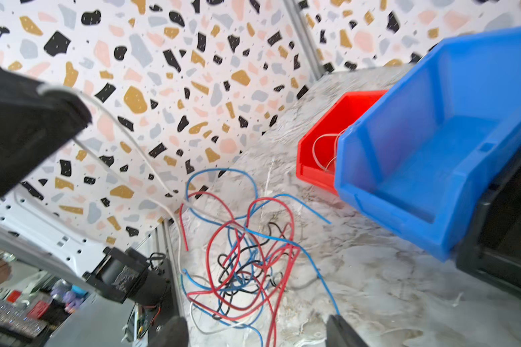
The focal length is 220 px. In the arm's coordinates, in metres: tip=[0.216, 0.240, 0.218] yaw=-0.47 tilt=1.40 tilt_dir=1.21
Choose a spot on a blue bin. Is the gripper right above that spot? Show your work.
Blue bin: pixel (423, 152)
Where the gripper would land: below the image
Offset right in the image ≈ 0.183 m
Offset up in the image ≈ 0.275 m
Image right, in the arm's axes = (cos(yaw), sin(yaw)) = (cos(-0.47), sin(-0.47)) = (0.892, -0.453)
Image up, in the arm's axes = (-sin(yaw), cos(yaw)) = (0.453, 0.892)
Move = offset right × image right + offset up × image up = 0.183 × (0.892, -0.453) + 0.275 × (0.453, 0.892) = (0.288, 0.162) m
Goal = tip + move = (0.216, 0.240) + (0.288, 0.162) = (0.504, 0.402) m
Distance to move = √(0.288² + 0.162²) = 0.330 m
Lined up (within 0.02 m)? 0.330 ≥ 0.02, so no
